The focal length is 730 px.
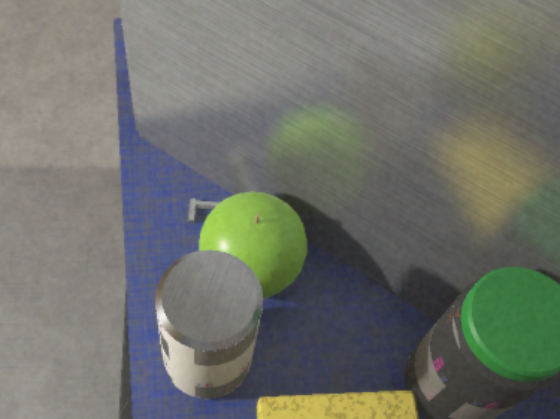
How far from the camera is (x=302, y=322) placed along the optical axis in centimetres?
56.7

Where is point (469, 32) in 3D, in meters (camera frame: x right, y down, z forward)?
(0.088, -0.083, 0.351)

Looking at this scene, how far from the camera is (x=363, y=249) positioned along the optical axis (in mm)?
560

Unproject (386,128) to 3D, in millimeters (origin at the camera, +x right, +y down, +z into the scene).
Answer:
(62, -48, 439)

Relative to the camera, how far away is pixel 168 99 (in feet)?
1.833

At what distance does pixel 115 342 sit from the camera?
129.0 cm

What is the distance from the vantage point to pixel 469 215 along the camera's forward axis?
455 millimetres

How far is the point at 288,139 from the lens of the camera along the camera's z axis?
50.6 centimetres

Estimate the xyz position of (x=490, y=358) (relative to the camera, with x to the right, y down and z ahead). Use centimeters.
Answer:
(11.9, 8.5, 41.9)

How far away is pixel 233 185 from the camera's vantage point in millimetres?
603

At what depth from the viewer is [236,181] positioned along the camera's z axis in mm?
595

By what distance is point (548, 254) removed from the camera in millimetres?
440
